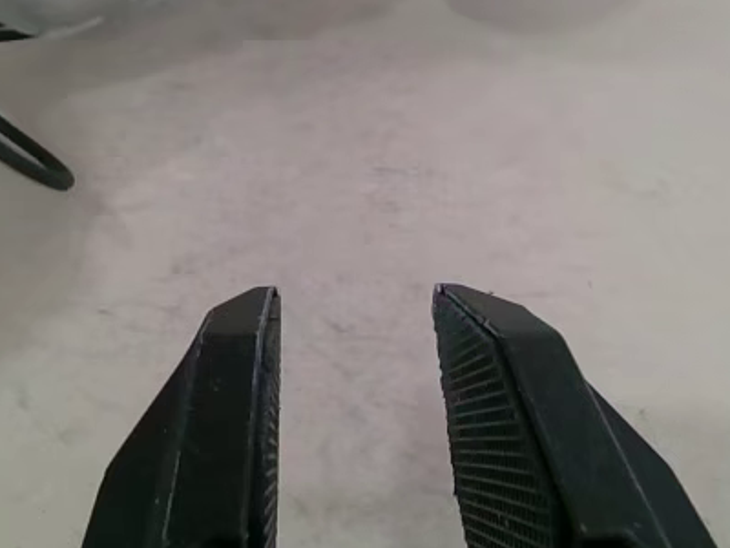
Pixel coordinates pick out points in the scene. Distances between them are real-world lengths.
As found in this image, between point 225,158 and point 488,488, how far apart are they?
217mm

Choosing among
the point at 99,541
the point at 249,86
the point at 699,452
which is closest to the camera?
the point at 99,541

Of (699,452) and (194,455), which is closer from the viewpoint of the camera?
(194,455)

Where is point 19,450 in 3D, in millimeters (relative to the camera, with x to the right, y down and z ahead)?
(-102, 52, 204)

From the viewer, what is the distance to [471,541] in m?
0.088

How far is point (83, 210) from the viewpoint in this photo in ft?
0.841

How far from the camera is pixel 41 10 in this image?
223 millimetres

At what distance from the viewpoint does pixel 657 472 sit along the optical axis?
0.223ft

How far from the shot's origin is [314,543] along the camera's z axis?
18.8 cm

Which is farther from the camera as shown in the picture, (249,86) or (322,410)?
(249,86)

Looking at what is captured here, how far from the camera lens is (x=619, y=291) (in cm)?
24.5

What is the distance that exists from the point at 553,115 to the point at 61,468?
0.218m

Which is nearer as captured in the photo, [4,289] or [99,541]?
[99,541]

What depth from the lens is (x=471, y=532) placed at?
0.089 metres

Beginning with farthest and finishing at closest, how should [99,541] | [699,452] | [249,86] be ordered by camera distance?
[249,86] > [699,452] > [99,541]

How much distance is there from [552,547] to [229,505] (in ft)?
0.093

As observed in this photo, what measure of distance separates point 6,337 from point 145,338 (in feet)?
0.152

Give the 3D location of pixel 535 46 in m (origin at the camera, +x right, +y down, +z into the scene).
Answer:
(0.073, -0.098, 0.313)

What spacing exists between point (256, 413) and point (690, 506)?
40 mm

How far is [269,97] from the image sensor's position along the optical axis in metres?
0.295

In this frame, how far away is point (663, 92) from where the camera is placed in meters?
0.296

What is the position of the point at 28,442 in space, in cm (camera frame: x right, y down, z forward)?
(-9.9, 5.0, 20.5)

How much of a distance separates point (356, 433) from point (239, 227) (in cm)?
8.9
